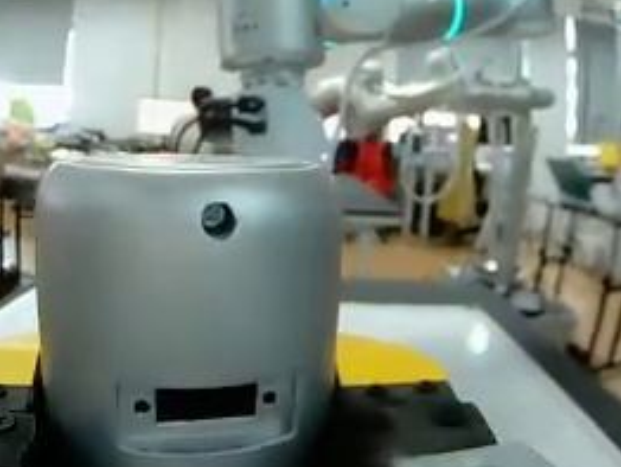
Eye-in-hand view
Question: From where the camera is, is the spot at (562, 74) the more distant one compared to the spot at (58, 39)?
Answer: Yes.

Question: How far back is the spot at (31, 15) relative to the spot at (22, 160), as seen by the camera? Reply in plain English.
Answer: 2.28 m more distance.

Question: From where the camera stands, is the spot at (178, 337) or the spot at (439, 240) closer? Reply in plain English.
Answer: I'd say the spot at (178, 337).

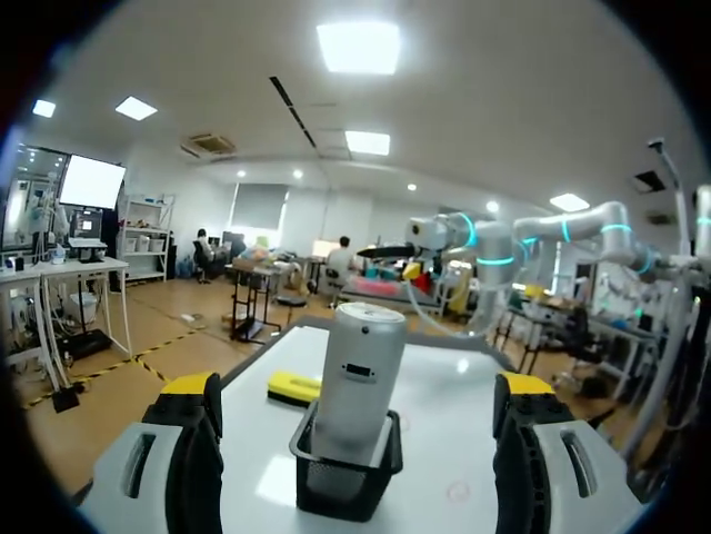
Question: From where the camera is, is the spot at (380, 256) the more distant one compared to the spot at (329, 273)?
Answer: No.

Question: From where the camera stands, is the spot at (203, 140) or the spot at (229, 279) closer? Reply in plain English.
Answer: I'd say the spot at (203, 140).

